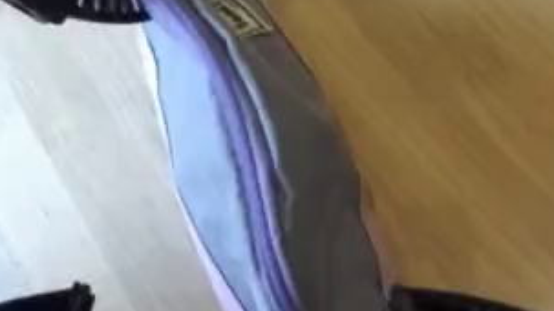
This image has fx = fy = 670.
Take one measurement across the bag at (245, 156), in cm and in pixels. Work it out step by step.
Real size ~ 7.4 cm
Edge pixels: (173, 174), (341, 134)
Size in pixels = sqrt((341 - 173)**2 + (174 - 134)**2) = 173 px
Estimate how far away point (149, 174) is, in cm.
36.9
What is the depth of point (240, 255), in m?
0.257
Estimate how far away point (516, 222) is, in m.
0.313
